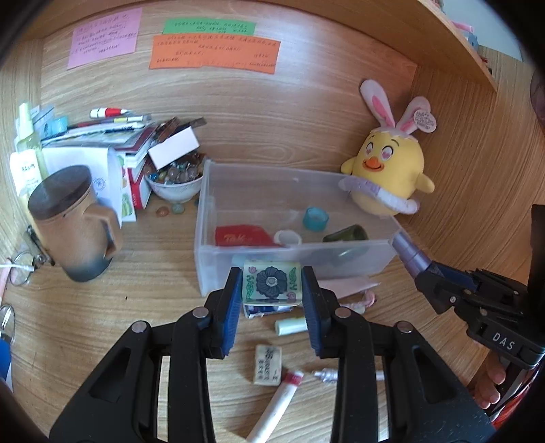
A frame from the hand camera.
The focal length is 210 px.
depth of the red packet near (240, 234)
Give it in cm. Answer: Depth: 21.3 centimetres.
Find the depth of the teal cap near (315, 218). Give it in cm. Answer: About 32.2 centimetres.
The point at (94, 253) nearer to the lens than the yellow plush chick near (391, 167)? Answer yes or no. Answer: Yes.
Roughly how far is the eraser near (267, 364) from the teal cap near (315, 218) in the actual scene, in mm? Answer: They're about 224 millimetres apart.
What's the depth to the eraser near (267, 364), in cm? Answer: The eraser near (267, 364) sits about 15.5 centimetres away.
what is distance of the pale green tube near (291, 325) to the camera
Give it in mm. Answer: Depth: 186 millimetres.
